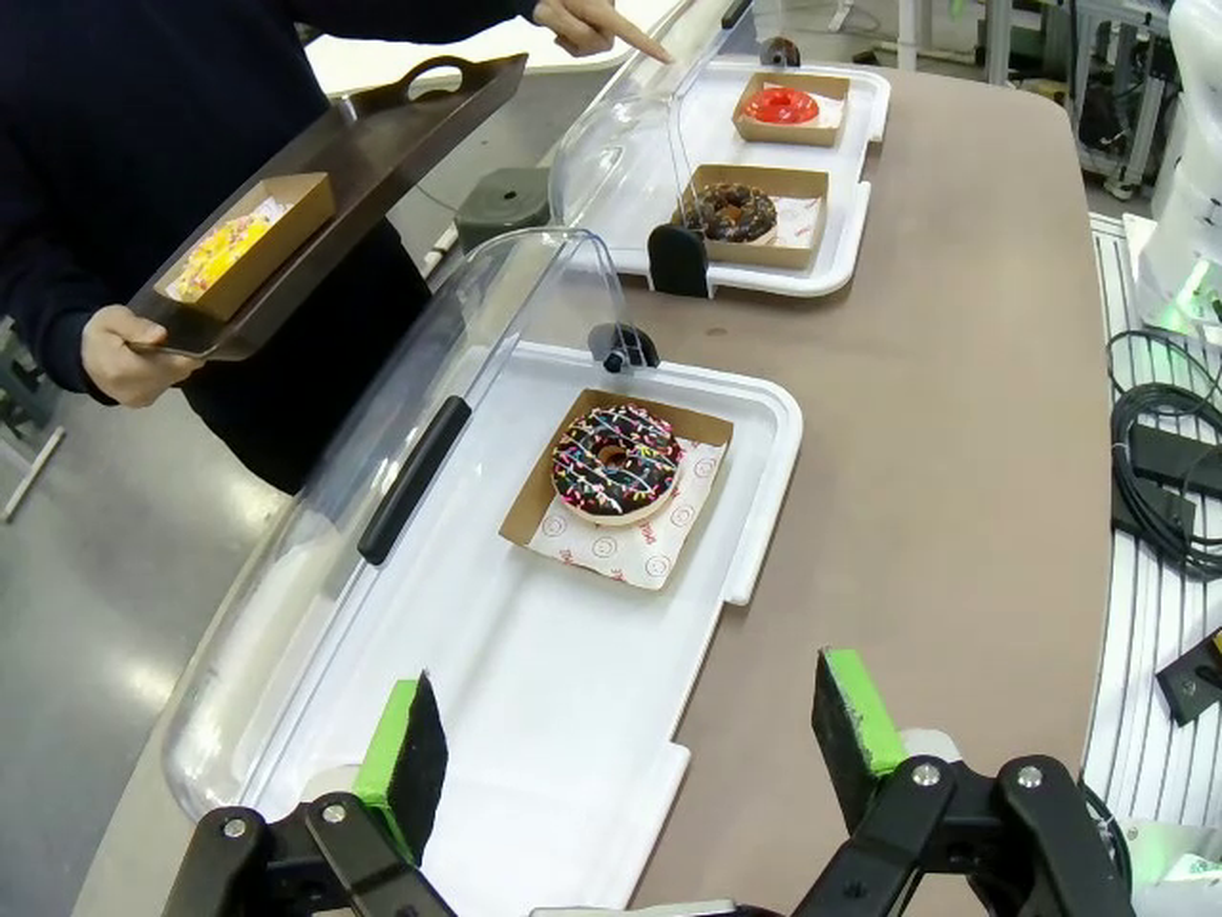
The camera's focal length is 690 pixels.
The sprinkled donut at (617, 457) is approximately 0.091 m in width.
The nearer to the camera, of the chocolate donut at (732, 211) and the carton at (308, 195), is the carton.
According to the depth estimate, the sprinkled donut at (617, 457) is 0.496 m from the camera.
